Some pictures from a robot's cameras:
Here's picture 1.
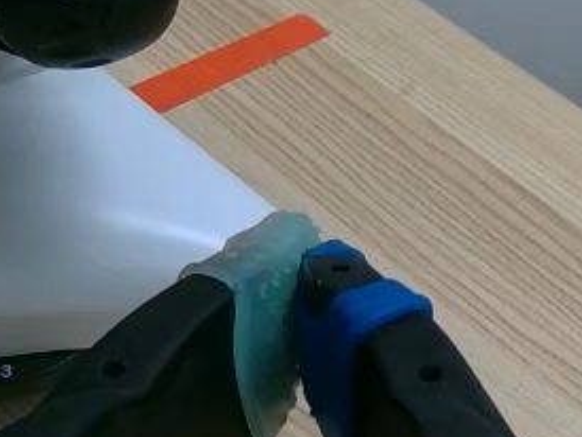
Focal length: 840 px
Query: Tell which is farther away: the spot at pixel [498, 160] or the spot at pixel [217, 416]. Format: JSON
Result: {"value": "spot at pixel [498, 160]"}
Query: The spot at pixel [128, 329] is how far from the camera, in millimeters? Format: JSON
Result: {"value_mm": 100}
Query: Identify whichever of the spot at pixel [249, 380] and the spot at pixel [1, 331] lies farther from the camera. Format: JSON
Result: {"value": "spot at pixel [1, 331]"}
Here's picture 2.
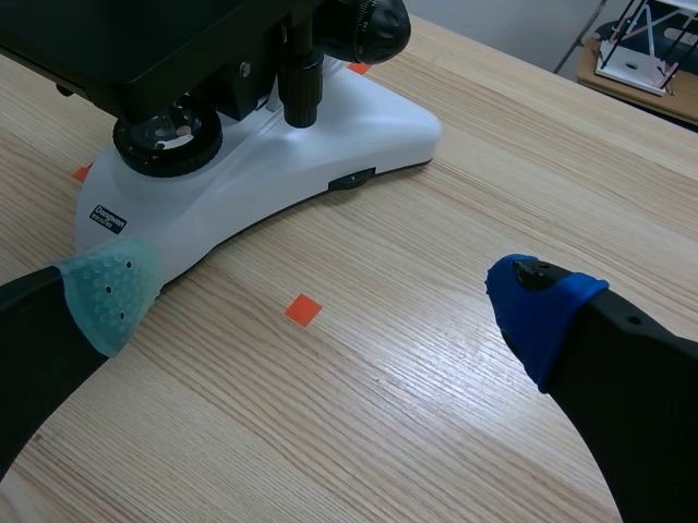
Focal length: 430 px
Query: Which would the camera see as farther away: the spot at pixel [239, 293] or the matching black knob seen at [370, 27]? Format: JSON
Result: {"value": "spot at pixel [239, 293]"}
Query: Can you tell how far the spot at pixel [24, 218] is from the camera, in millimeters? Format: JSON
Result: {"value_mm": 321}
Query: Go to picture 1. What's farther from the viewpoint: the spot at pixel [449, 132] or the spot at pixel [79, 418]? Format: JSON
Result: {"value": "spot at pixel [449, 132]"}
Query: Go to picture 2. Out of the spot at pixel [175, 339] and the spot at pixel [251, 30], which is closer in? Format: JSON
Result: {"value": "spot at pixel [251, 30]"}
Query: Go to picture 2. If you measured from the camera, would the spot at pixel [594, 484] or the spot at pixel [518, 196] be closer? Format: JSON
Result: {"value": "spot at pixel [594, 484]"}
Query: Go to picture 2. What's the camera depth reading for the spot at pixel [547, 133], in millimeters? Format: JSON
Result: {"value_mm": 423}
